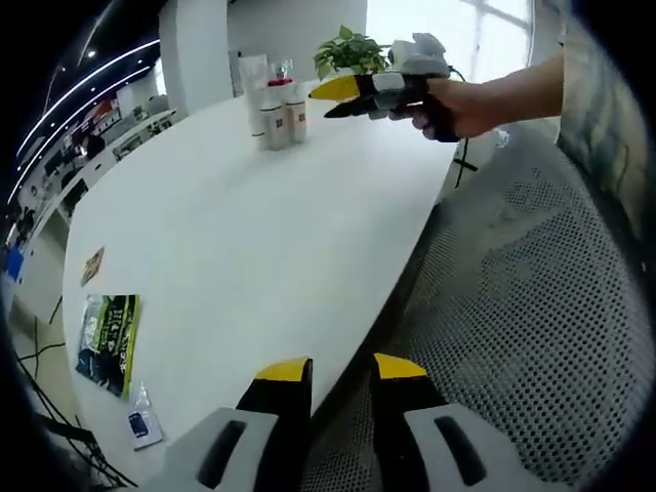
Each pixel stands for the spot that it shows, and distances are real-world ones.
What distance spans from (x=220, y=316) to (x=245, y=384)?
62 mm

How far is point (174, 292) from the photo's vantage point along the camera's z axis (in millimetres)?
168

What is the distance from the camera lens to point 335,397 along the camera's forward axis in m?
0.131

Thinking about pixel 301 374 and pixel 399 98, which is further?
pixel 399 98

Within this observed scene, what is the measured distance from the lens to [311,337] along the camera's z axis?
15.4cm

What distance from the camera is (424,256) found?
0.693ft

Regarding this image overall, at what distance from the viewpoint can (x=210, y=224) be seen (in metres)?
0.224

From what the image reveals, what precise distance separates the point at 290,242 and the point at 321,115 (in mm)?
457

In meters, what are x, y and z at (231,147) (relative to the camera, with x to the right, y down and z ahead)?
(-0.223, -0.233, 0.366)

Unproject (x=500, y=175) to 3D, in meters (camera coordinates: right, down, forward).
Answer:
(0.167, -0.086, 0.164)

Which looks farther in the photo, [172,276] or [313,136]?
[313,136]

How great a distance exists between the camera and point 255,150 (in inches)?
13.59

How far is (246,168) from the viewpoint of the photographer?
0.993 feet

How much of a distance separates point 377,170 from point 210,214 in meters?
0.241

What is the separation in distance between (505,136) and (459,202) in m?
1.488

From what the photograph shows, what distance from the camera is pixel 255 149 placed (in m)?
0.349

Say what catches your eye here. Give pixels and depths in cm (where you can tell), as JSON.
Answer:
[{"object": "potted plant", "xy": [349, 52]}, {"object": "skincare bottles", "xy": [275, 116], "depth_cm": 29.1}, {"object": "white table", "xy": [235, 256], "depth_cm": 19.7}, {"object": "green packet", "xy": [108, 343]}]

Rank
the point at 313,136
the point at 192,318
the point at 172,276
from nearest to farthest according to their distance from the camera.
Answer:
the point at 192,318 → the point at 172,276 → the point at 313,136
